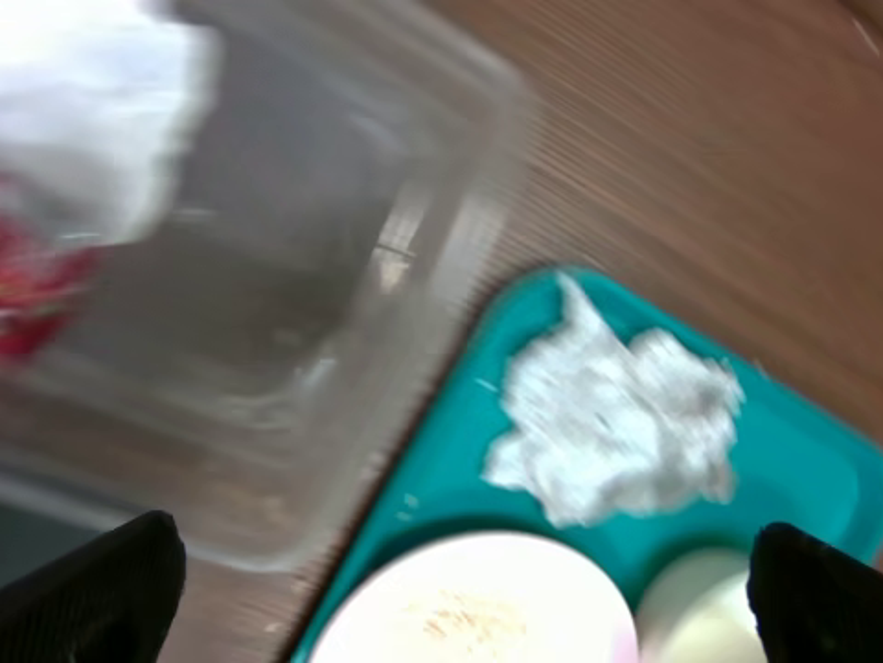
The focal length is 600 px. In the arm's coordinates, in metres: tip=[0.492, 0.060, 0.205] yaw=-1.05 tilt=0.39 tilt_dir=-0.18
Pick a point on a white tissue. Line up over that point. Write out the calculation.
White tissue: pixel (617, 444)
Going straight down, the gripper lands at: (359, 335)
Gap right in the picture: about 0.133 m
Gap up in the picture: about -0.061 m
Picture right, in the arm's axes = (cos(yaw), sin(yaw)) = (cos(-1.05), sin(-1.05)) = (0.498, -0.867)
Picture up, in the arm's axes = (-sin(yaw), cos(yaw)) = (0.867, 0.498)
Move = gap right * picture right + gap up * picture up = 0.133 * (0.498, -0.867) + (-0.061) * (0.867, 0.498) = (0.013, -0.146) m
New position = tip + move = (0.492, 0.060) + (0.013, -0.146) = (0.505, -0.086) m
Distance to move = sqrt(0.013^2 + (-0.146)^2) = 0.147 m
Already lined up (within 0.02 m)? 0.147 >= 0.02, so no
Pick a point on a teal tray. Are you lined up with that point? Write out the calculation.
Teal tray: pixel (817, 485)
Going straight down, the gripper lands at: (359, 335)
Gap right in the picture: about 0.284 m
Gap up in the picture: about -0.104 m
Picture right, in the arm's axes = (cos(yaw), sin(yaw)) = (cos(-1.05), sin(-1.05)) = (0.498, -0.867)
Picture up, in the arm's axes = (-sin(yaw), cos(yaw)) = (0.867, 0.498)
Move = gap right * picture right + gap up * picture up = 0.284 * (0.498, -0.867) + (-0.104) * (0.867, 0.498) = (0.051, -0.298) m
New position = tip + move = (0.492, 0.060) + (0.051, -0.298) = (0.543, -0.238) m
Distance to move = sqrt(0.051^2 + (-0.298)^2) = 0.302 m
Lined up (within 0.02 m)? 0.302 >= 0.02, so no
